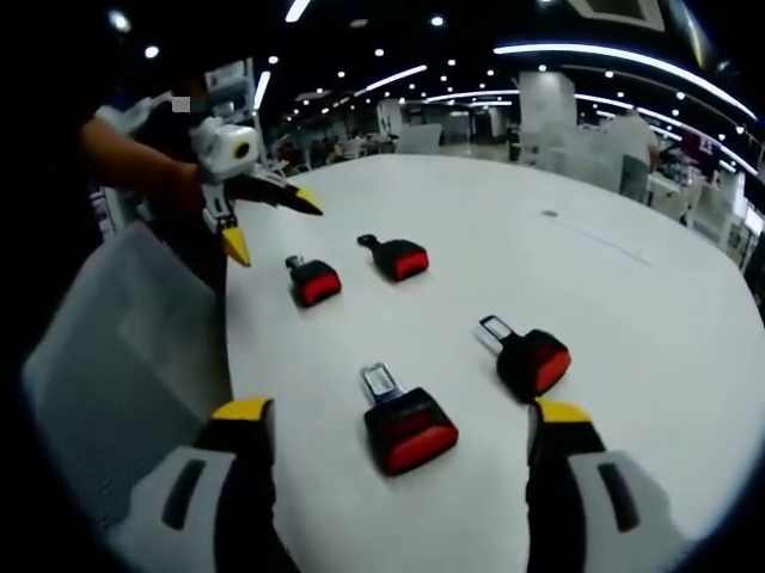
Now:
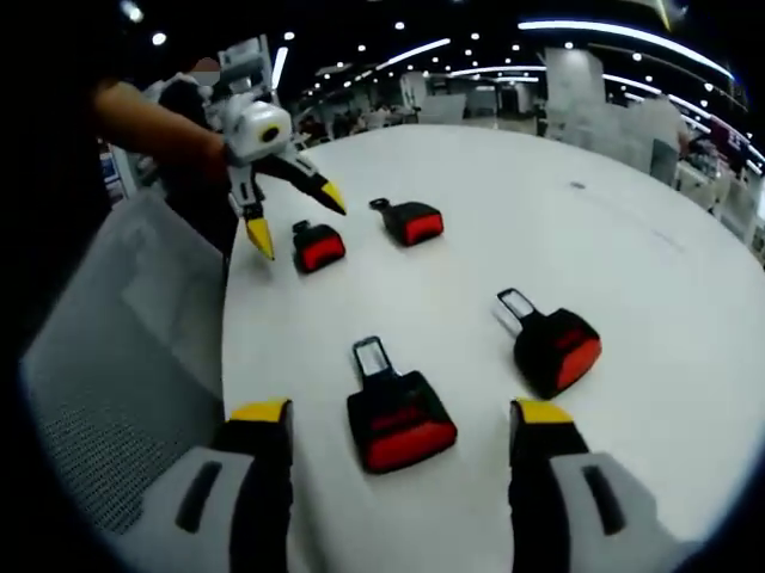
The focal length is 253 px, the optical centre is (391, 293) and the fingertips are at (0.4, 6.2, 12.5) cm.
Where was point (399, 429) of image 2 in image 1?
[411, 435]
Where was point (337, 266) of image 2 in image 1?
[334, 301]
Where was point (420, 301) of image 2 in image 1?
[412, 330]
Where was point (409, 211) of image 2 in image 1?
[397, 249]
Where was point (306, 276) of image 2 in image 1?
[305, 310]
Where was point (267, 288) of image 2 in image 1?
[268, 323]
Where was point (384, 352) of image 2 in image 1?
[389, 375]
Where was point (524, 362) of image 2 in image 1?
[505, 375]
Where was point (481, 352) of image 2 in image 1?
[467, 369]
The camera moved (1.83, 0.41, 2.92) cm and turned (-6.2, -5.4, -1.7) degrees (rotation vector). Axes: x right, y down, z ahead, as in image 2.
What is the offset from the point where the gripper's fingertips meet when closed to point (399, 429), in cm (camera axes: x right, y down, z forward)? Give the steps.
Match in image 1: (411, 435)
Lens distortion: large, but it has little effect on this depth
With the camera's turn undone = (411, 435) rotated by (6.2, 5.4, 1.7) degrees = (430, 403)
Parallax in x = 430 - 399 = 31 px
Pixels from centre = 430 - 391 = 39 px
Depth = (focal length * move right - pixels from centre * move ahead) / parallax = (253 * 1.83 - 39 * 2.92) / 31 = (462.99 - 113.88) / 31 = 349.11 / 31 = 11.3 cm
Right of the camera ≈ 0.4 cm
Down from the camera ≈ 6.8 cm
Offset = (right, down, depth) - fingertips = (0.4, 6.8, 11.3) - (0.4, 6.2, 12.5) = (0.0, 0.6, -1.2) cm
Would closing now pinch that exact spot? yes
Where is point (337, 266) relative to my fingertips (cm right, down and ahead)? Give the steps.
Match in image 1: (334, 301)
Lens distortion: small
With the camera's turn undone = (334, 301) rotated by (6.2, 5.4, 1.7) degrees = (359, 272)
Parallax in x = 359 - 337 = 22 px
Pixels from centre = 359 - 391 = -32 px
Depth = (focal length * move right - pixels from centre * move ahead) / parallax = (253 * 1.83 - (-32) * 2.92) / 22 = (462.99 - (-93.44)) / 22 = 556.43 / 22 = 25.3 cm
Right of the camera = (x - centre x) * depth / focal length = (337 - 391) * 25.3 / 253 = -5.4 cm
Down from the camera = (y - centre y) * depth / focal length = (266 - 293) * 25.3 / 253 = -2.7 cm
Offset = (right, down, depth) - fingertips = (-5.4, -2.7, 25.3) - (0.4, 6.2, 12.5) = (-5.8, -8.9, 12.8) cm
Would closing now pinch that exact spot? no
